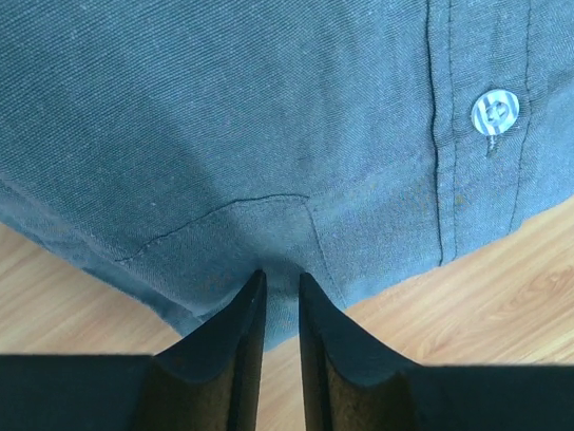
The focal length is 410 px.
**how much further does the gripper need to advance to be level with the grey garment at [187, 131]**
0.7 centimeters along the approach axis.

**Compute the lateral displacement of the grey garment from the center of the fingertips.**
From here, 2.4 centimeters left.

